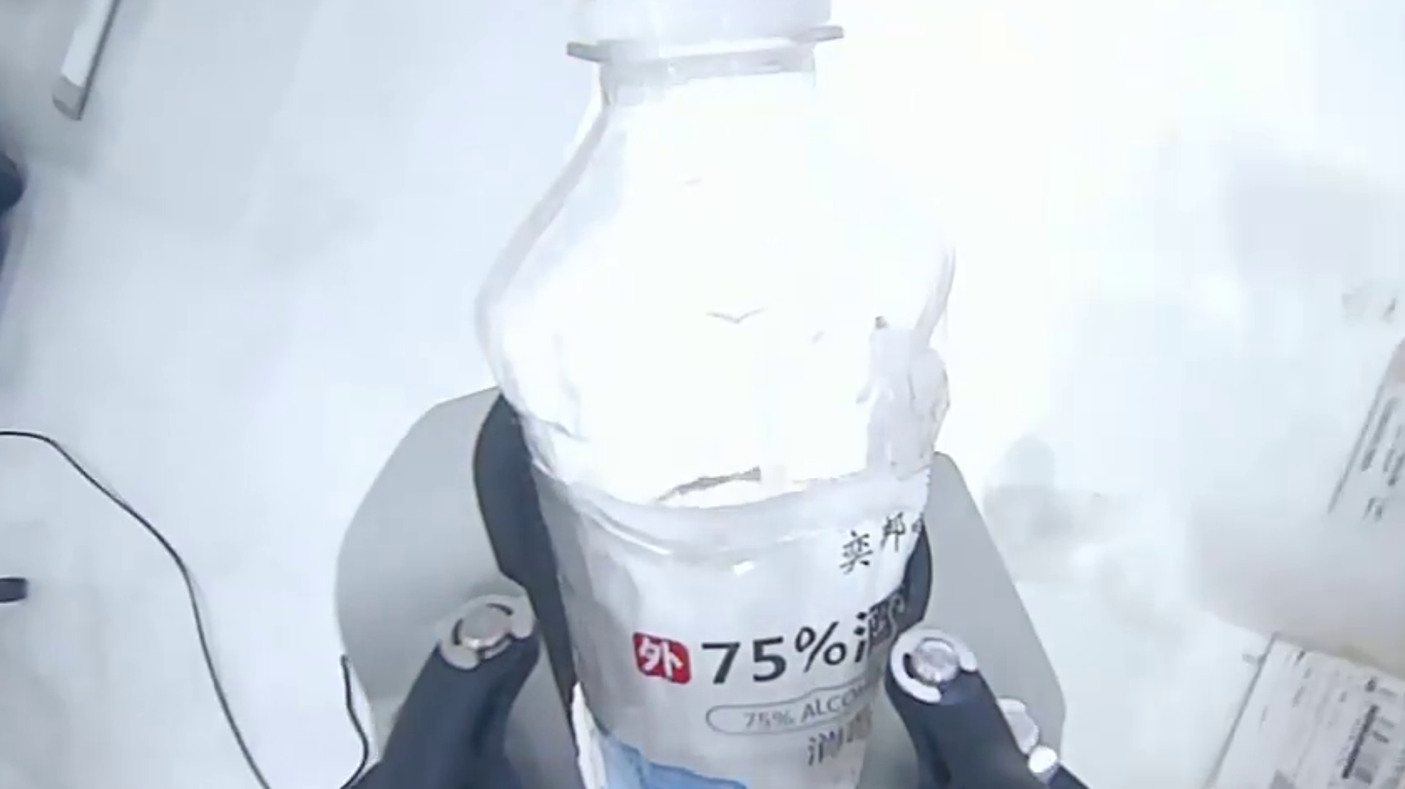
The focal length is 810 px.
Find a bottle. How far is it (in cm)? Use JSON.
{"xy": [711, 320], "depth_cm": 8.4}
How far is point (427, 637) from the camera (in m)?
0.097
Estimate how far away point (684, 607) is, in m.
0.100
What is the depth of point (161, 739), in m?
1.351
